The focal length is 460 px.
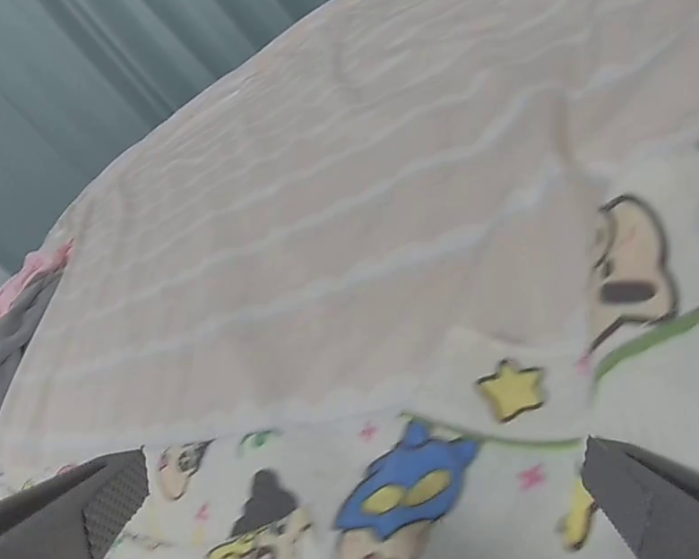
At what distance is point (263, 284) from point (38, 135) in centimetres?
194.2

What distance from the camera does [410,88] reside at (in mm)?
383

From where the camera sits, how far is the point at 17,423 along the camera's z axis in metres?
0.424

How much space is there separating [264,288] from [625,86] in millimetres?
248

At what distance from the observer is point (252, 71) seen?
0.974m

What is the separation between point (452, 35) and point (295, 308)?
32.0cm

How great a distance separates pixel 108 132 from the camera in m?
1.646

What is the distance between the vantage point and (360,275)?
253mm

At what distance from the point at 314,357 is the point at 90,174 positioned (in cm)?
196.3

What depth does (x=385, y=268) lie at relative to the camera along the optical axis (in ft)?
0.802

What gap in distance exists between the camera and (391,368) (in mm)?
197

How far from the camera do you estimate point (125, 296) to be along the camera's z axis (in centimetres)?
46.3

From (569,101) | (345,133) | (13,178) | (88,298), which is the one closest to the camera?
(569,101)

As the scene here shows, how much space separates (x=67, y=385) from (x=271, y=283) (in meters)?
0.264

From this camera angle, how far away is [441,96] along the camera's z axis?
1.107ft

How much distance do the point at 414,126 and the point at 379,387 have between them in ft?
0.696

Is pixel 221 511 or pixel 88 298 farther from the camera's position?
pixel 88 298

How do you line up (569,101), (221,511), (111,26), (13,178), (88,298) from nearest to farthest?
(221,511), (569,101), (88,298), (111,26), (13,178)

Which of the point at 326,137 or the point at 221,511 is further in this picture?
the point at 326,137

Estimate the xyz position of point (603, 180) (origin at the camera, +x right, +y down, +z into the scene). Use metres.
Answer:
(0.113, -0.042, 0.187)

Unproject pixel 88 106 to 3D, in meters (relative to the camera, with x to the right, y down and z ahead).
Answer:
(-1.016, -0.647, 1.569)

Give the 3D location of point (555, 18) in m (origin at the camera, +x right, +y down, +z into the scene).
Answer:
(0.163, -0.200, 0.309)

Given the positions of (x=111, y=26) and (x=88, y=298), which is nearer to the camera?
(x=88, y=298)
